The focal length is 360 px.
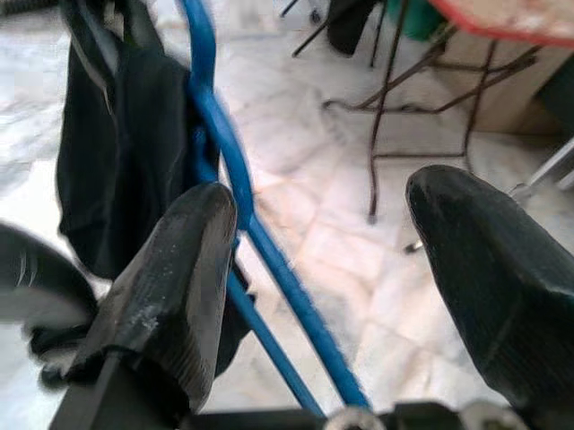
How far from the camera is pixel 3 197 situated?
39.85 inches

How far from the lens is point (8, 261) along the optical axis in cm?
36.7

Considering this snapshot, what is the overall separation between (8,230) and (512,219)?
463mm

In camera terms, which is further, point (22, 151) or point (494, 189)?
point (22, 151)

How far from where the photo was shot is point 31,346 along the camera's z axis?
1.501 ft

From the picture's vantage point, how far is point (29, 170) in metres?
1.081

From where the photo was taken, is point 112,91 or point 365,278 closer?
point 112,91

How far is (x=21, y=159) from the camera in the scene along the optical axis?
1099 millimetres

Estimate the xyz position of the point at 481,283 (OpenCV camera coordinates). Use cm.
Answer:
(3.7, 1.4, 6.8)

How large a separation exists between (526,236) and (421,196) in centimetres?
3.1

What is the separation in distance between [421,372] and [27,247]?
94.2cm

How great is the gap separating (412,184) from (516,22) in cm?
75.2

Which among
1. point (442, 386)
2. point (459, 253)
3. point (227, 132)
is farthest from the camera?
point (442, 386)

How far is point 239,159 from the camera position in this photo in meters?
0.159

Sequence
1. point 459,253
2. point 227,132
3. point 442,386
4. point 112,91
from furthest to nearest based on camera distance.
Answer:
point 442,386, point 112,91, point 227,132, point 459,253

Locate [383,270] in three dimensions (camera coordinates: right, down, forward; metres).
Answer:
(0.303, 0.184, 1.140)

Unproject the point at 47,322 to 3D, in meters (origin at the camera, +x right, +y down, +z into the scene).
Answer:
(-0.295, 0.137, 0.445)

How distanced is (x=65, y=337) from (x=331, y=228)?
0.853m

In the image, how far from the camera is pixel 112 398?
0.059 meters

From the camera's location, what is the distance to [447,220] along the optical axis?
8.0cm

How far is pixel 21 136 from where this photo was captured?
114.9 centimetres

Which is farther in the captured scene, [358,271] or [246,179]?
[358,271]

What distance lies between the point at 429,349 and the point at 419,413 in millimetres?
1076
